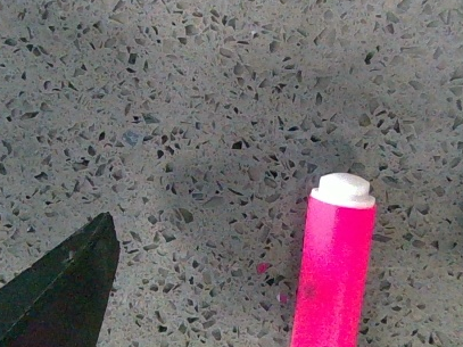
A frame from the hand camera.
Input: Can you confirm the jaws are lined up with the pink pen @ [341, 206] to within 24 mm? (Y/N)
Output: Y
